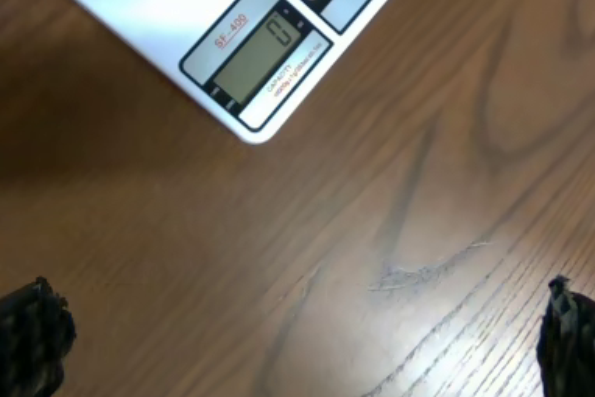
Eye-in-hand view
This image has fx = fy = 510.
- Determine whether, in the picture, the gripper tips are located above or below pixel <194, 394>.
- The gripper tips appear above pixel <194, 394> in the picture.
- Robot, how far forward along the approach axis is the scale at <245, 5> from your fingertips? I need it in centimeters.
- I'd say 20.5 centimeters.
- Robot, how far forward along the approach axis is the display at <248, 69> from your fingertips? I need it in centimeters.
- I'd say 18.9 centimeters.
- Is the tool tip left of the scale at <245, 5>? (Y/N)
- N.
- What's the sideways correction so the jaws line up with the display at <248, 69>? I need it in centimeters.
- Roughly 3.2 centimeters left.
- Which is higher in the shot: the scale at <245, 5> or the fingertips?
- In the shot, the scale at <245, 5> appears higher than the fingertips.
